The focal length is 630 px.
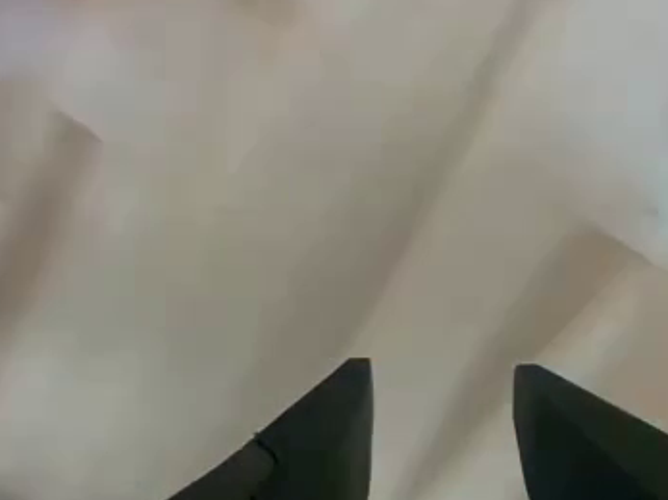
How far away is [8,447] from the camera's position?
1.074ft

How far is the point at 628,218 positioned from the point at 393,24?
121mm

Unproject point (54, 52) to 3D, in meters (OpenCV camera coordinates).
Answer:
(-0.125, -0.089, 0.296)

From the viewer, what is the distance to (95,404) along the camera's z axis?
1.019 feet

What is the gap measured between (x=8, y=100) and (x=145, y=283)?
0.350ft

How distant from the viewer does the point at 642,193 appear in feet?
0.77

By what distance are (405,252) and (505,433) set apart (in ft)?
0.29

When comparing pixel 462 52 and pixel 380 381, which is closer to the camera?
pixel 462 52

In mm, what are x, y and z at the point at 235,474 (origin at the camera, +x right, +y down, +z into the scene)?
(-10, 24, 67)

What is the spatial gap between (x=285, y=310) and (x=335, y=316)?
0.02 meters

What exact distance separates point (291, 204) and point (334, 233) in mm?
22

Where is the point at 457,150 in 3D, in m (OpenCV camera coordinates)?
(0.050, -0.040, 0.252)

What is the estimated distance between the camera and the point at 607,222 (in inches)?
9.39

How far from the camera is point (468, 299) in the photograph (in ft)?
0.84

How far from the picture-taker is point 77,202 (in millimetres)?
301

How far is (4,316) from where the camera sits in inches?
12.52

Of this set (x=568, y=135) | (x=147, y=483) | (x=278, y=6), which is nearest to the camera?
(x=568, y=135)

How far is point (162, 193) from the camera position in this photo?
289 mm

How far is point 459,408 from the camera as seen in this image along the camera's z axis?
0.26m

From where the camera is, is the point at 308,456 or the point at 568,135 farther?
the point at 568,135

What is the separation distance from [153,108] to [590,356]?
21.6 cm

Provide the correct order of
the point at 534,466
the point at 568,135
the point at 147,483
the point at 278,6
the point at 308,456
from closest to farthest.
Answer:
the point at 308,456 → the point at 534,466 → the point at 568,135 → the point at 278,6 → the point at 147,483

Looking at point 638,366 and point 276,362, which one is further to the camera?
point 276,362
